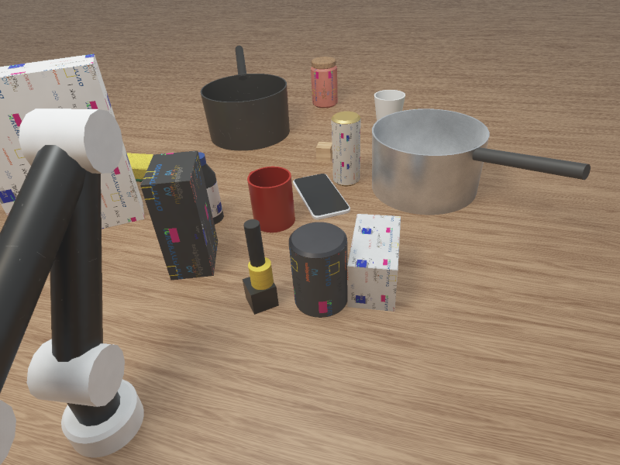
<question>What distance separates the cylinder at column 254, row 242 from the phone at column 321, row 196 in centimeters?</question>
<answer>29.7</answer>
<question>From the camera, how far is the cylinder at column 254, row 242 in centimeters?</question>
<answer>56.4</answer>
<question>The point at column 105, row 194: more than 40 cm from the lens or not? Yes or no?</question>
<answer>Yes</answer>
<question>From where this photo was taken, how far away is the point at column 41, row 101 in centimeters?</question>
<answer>66.3</answer>
